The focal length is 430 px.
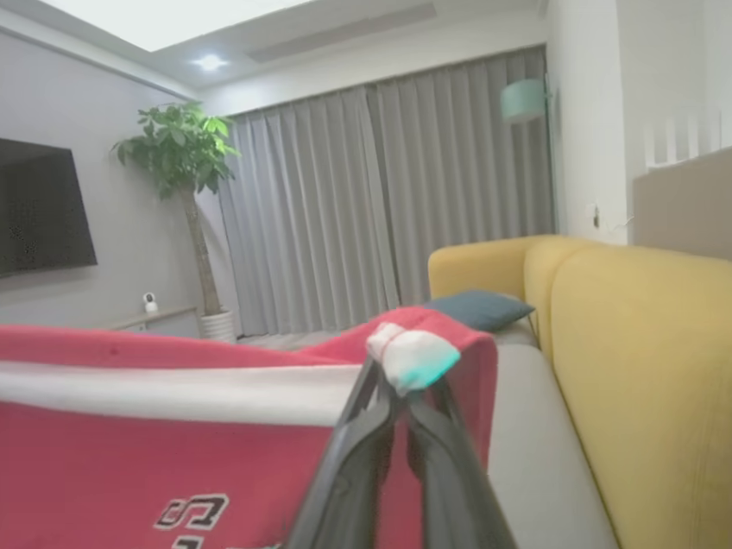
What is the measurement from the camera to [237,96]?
413.8 cm

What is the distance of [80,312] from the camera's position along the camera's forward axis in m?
2.664

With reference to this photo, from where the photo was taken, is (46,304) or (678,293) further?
(46,304)

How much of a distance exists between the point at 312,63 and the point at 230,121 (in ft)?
3.130

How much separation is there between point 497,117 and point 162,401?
391.0 cm

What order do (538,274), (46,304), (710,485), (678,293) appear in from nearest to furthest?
(710,485), (678,293), (538,274), (46,304)

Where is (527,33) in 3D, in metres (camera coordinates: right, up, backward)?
(1.285, 1.908, -3.474)

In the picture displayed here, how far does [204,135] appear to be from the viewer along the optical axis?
340.3 cm

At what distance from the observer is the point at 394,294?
398.1cm

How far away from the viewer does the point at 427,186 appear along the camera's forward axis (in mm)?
3832

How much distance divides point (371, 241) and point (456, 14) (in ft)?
6.334

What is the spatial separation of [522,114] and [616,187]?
151.0cm

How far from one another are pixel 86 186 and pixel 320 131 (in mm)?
1927

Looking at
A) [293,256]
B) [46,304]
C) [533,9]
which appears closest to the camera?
[46,304]

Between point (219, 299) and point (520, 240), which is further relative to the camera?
point (219, 299)

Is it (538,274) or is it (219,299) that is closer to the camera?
(538,274)

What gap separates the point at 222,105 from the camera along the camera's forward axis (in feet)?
13.738

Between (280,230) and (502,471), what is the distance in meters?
3.741

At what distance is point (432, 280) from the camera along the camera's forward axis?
9.765 ft

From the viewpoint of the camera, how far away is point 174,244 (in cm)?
352.6

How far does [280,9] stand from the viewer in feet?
10.164

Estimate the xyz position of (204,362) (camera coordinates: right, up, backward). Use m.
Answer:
(-0.061, -0.034, -0.163)

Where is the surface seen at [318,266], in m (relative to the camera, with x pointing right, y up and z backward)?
(-0.447, 0.071, -4.144)
